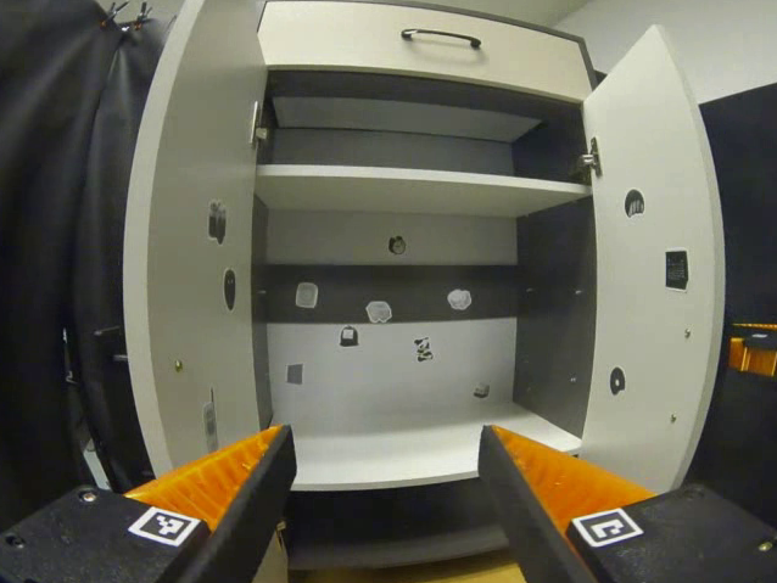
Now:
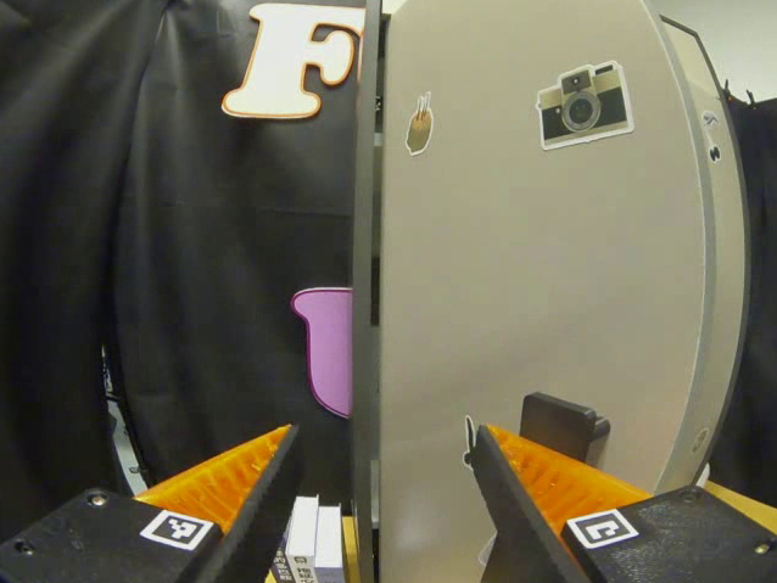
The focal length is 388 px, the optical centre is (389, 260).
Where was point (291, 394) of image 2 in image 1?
hidden
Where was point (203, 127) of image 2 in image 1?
hidden
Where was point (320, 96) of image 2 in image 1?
hidden
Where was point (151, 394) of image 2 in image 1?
[105, 387]
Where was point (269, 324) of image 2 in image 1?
hidden
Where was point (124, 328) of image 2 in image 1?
[82, 329]
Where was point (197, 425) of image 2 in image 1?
hidden
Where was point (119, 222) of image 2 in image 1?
[78, 239]
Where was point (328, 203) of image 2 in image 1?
hidden
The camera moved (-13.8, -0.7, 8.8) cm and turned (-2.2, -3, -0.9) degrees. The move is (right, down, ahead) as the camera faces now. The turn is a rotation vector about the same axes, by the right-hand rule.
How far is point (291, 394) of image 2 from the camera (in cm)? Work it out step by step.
In image 1: hidden, so can't triangulate
Estimated depth: about 65.7 cm
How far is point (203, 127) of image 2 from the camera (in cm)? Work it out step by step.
In image 1: hidden, so can't triangulate
Estimated depth: about 60.5 cm
